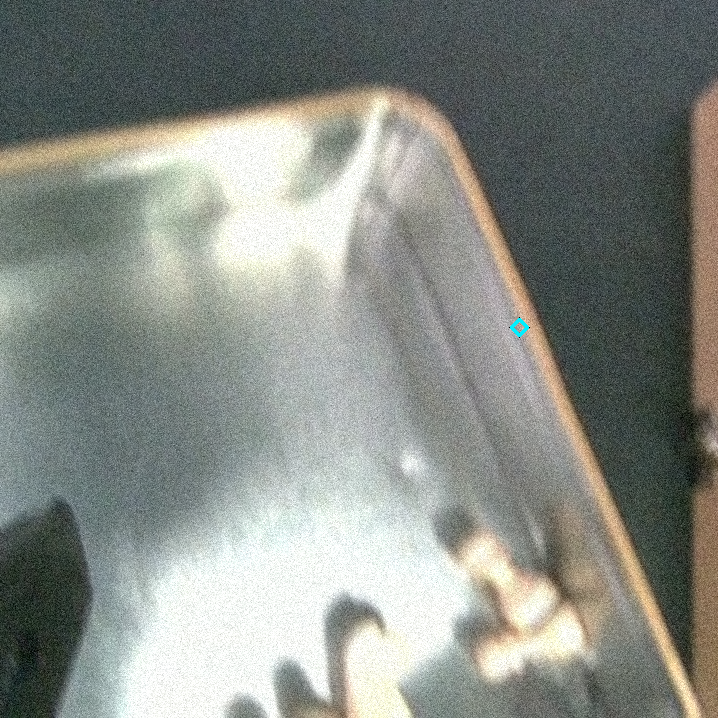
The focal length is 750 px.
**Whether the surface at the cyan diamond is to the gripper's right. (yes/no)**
Yes

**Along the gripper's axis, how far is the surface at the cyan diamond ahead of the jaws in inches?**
Approx. 3.7 inches

